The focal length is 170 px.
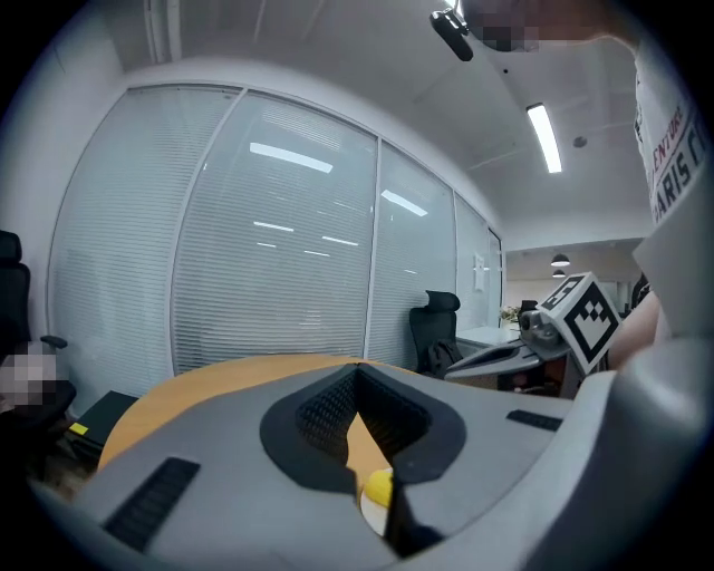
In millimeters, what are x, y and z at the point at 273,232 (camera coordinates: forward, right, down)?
(784, -415, -259)

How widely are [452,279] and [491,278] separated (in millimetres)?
1311

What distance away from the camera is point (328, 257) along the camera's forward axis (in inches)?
36.47

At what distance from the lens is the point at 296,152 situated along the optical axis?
82.5cm

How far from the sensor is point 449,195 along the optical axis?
1591mm

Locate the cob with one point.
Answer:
[379,486]

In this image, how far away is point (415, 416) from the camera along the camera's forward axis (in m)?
0.062

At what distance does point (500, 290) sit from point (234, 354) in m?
3.677

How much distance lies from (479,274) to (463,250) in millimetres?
522

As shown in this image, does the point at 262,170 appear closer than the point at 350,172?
Yes

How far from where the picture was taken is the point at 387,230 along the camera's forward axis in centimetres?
112.4

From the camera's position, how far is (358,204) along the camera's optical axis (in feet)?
3.359

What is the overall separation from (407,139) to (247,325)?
2.023m

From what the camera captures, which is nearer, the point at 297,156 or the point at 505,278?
the point at 297,156

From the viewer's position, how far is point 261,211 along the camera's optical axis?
0.751 m

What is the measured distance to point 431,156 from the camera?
4.947 feet

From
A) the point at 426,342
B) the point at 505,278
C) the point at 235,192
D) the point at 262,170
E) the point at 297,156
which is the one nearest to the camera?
the point at 235,192

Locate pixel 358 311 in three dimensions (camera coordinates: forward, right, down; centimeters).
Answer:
(101.0, 1.6, 17.1)
